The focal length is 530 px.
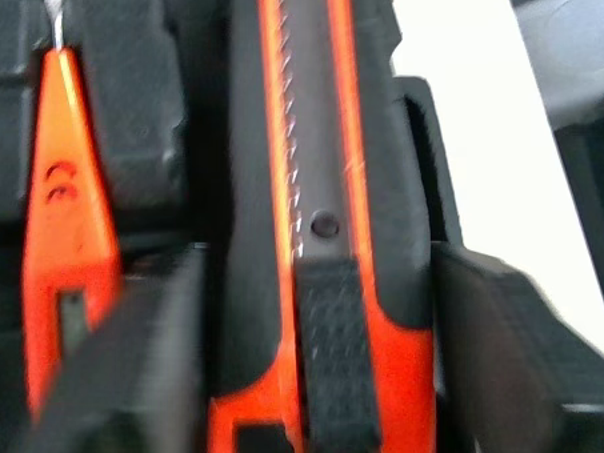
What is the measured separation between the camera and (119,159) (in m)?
0.102

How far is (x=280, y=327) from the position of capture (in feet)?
0.277

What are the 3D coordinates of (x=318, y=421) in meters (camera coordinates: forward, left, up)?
(0.080, -0.002, -0.030)

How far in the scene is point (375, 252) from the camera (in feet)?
0.300

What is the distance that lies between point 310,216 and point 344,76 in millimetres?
28

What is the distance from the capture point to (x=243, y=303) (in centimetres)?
8.7

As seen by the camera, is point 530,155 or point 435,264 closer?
point 435,264

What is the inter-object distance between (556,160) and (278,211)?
106 millimetres

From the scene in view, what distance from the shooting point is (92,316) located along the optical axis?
0.090 meters

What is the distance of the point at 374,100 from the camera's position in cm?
10.0

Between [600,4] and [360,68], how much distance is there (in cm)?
30.9

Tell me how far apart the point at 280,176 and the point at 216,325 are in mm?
29

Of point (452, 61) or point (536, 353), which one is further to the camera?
point (452, 61)

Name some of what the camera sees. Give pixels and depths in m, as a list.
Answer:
- orange-black utility knife [330,245]: 0.091 m

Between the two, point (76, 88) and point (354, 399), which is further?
point (76, 88)

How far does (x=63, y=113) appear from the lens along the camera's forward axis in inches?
4.11

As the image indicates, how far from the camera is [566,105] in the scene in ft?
1.063

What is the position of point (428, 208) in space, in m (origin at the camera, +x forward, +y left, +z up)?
(0.108, -0.025, 0.004)
